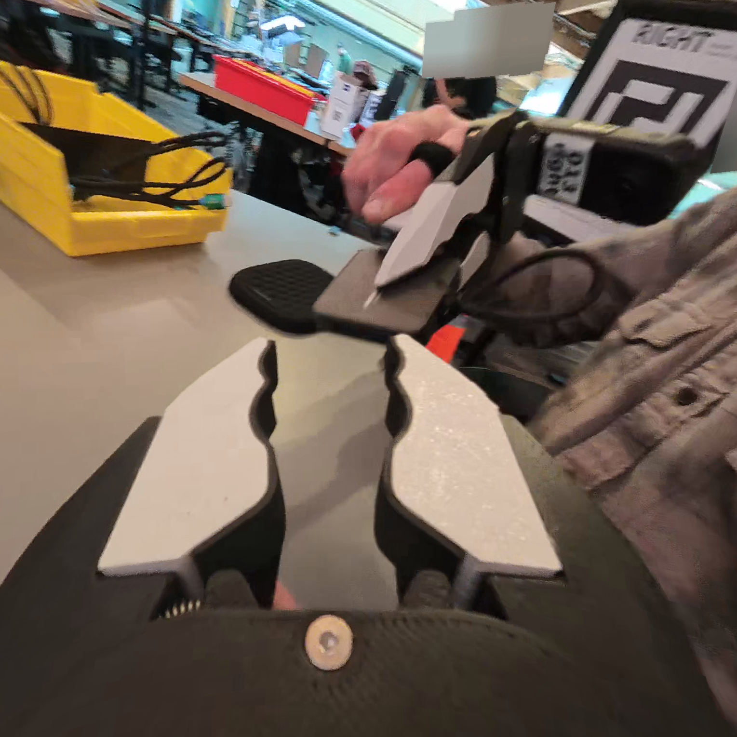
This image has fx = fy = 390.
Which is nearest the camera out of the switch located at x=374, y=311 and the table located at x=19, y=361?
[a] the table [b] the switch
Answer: b
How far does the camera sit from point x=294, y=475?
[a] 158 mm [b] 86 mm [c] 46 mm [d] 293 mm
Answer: d
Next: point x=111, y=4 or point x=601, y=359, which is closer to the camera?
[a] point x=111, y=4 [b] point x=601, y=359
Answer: b
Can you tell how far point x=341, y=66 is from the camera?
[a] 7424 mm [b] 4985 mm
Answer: b
